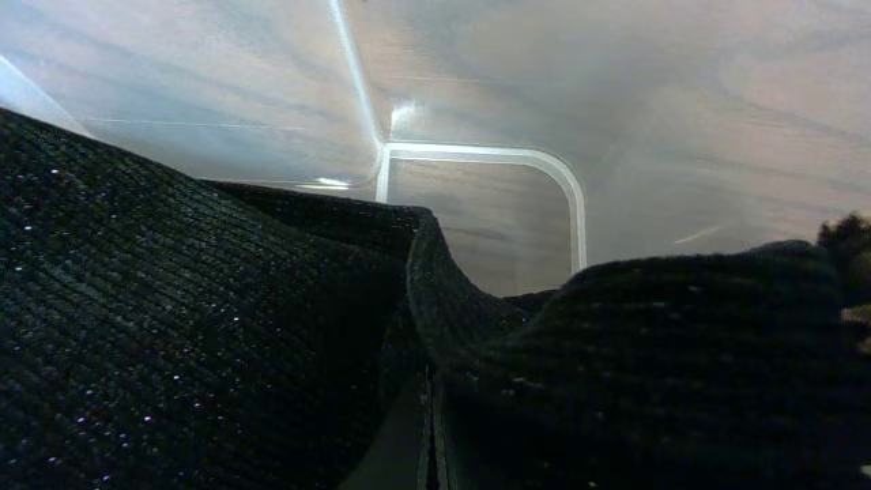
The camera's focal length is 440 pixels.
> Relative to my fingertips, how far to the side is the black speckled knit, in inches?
Left by 2.4 inches
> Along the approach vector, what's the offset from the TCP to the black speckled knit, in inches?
About 1.6 inches
